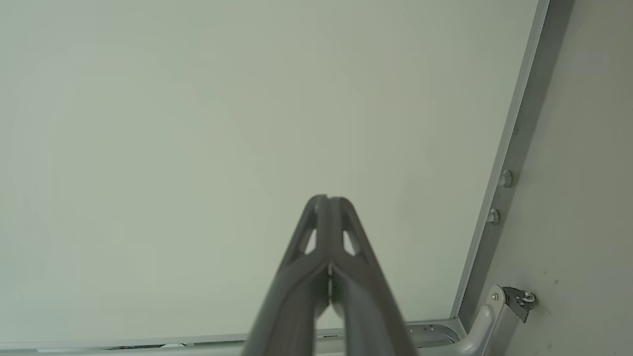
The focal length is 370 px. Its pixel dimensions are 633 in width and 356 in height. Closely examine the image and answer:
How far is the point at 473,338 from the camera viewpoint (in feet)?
2.58

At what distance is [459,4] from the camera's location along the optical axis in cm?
58.2

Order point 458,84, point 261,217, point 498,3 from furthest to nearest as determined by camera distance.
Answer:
point 261,217, point 458,84, point 498,3

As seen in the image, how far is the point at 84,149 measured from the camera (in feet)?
2.14

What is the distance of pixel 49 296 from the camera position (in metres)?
0.81

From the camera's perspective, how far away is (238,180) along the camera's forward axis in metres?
0.71

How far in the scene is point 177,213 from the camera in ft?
2.40

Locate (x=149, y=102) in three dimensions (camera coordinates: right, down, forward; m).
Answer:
(-0.283, -0.128, 0.622)

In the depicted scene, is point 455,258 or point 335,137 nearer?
point 335,137

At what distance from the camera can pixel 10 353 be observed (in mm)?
848

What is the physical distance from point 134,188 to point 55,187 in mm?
145

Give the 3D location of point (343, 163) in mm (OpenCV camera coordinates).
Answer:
(52, -28, 706)

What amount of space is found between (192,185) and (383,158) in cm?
36.8

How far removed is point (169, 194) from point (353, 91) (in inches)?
15.67

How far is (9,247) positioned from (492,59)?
1.00 m

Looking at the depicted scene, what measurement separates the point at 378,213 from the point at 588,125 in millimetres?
395

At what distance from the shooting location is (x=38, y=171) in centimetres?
66.2

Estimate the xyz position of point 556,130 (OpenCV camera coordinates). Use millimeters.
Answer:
(436, -86, 664)

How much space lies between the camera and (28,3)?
21.09 inches

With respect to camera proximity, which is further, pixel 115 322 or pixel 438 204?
pixel 115 322

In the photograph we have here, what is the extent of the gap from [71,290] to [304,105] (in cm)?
66.3

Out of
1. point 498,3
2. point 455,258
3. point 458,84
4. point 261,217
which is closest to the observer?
point 498,3

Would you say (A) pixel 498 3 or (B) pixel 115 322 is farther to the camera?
(B) pixel 115 322
